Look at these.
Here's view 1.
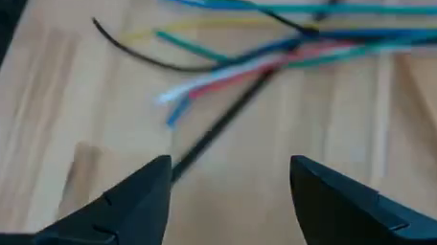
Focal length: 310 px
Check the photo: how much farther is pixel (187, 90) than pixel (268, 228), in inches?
Something like 0.8 inches.
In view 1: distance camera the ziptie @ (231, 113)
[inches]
The depth is 5.4 inches.
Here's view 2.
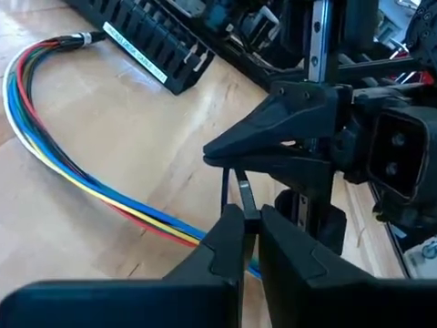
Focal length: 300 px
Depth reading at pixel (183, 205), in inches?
Its depth is about 8.6 inches.
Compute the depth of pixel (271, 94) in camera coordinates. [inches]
Estimated at 8.2 inches.
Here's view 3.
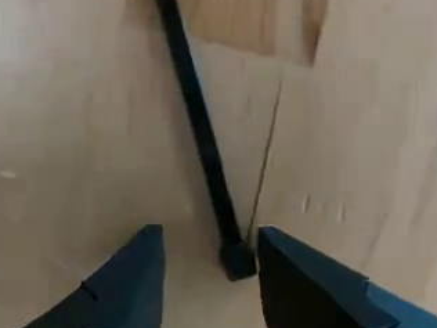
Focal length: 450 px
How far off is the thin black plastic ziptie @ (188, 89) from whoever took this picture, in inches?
The thin black plastic ziptie @ (188, 89) sits about 3.9 inches away.
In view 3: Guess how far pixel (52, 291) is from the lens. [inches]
Roughly 4.0 inches.
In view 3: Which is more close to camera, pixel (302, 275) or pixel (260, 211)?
Pixel (302, 275), by the look of it.
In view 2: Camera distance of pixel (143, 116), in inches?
10.4 inches.
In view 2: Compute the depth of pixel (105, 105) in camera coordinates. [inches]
Somewhere near 9.7 inches.
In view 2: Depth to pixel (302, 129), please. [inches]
Around 7.3 inches.
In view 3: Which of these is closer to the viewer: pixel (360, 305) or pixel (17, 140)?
It looks like pixel (360, 305) is nearer.
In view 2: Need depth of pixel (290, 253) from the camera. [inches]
Approximately 2.7 inches.
